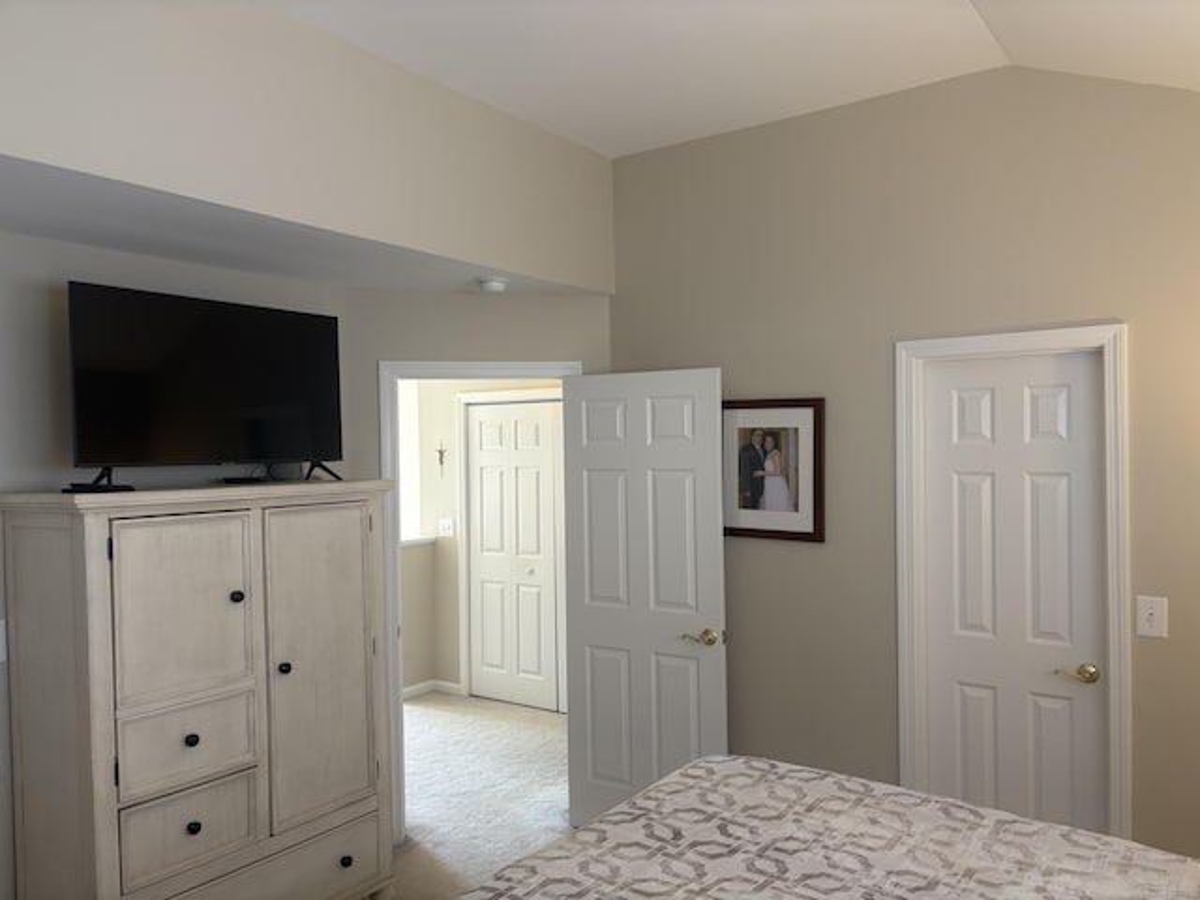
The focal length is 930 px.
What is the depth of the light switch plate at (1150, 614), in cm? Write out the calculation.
Opposite edges: (1152, 595), (1152, 638)
Real size ~ 13.3 cm
Apparent size = 638 - 595 = 43 px
Depth = focal length * real size / apparent size = 930 * 13.3 / 43 = 287.7 cm
